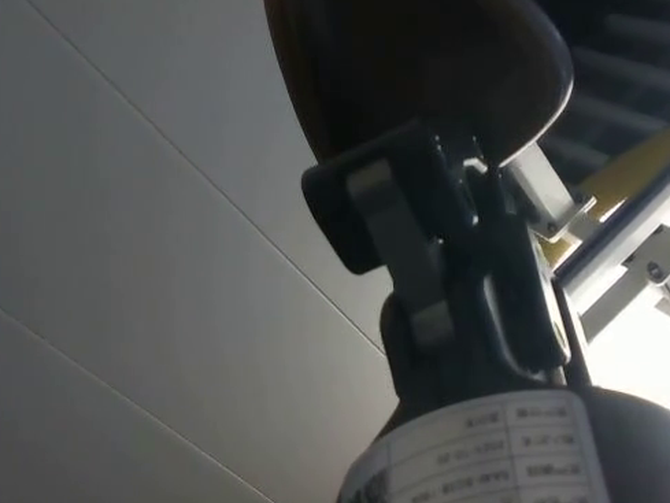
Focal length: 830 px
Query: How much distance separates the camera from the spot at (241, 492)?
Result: Estimated at 73.7 inches.
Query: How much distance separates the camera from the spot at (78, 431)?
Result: Estimated at 65.1 inches.
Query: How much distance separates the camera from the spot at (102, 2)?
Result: Estimated at 52.7 inches.
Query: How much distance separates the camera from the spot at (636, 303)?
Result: Estimated at 71.6 inches.
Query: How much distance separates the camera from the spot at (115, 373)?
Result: Estimated at 64.1 inches.
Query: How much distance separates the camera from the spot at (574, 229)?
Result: Estimated at 81.6 inches.
